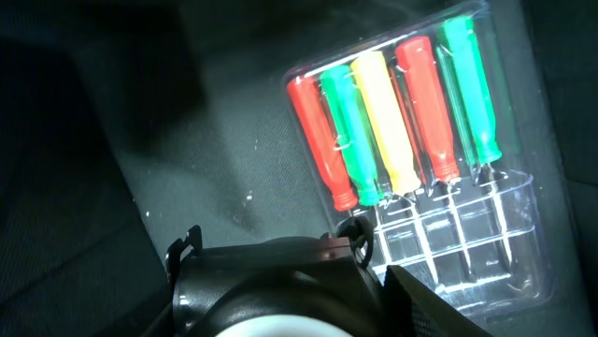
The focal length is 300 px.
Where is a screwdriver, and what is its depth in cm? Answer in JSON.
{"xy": [302, 88], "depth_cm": 11.4}
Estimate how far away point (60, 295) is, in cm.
9.2
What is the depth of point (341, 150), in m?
0.115
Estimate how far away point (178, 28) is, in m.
0.121
